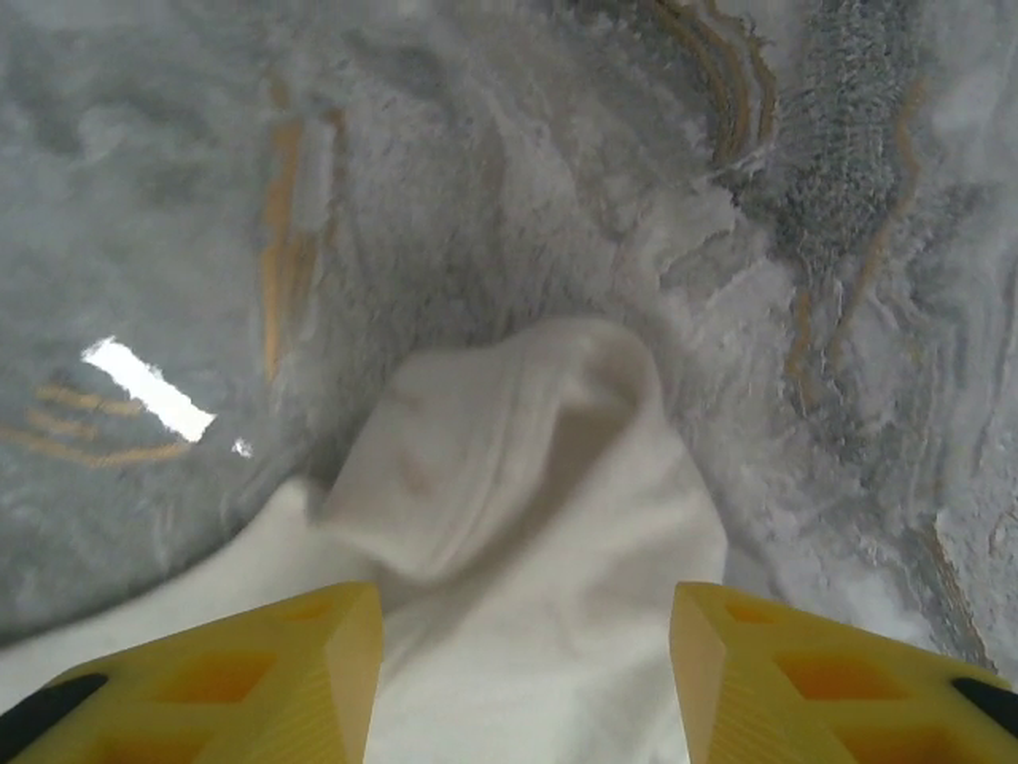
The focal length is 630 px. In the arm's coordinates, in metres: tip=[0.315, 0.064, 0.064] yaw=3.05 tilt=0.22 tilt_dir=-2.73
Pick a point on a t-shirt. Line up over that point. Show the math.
T-shirt: pixel (525, 478)
Spot straight below the gripper: (503, 540)
Gap right in the picture ≈ 0.005 m
Gap up in the picture ≈ 0.010 m
Picture right, in the arm's axes = (cos(yaw), sin(yaw)) = (cos(3.05), sin(3.05)) = (-0.996, 0.091)
Picture up, in the arm's axes = (-sin(yaw), cos(yaw)) = (-0.091, -0.996)
Move = gap right × picture right + gap up × picture up = 0.005 × (-0.996, 0.091) + 0.010 × (-0.091, -0.996) = (-0.006, -0.010) m
Goal = tip + move = (0.315, 0.064) + (-0.006, -0.010) = (0.309, 0.054) m
Distance to move = √((-0.006)² + (-0.010)²) = 0.012 m
Lined up to begin with (within 0.02 m)? 0.012 < 0.02, so yes
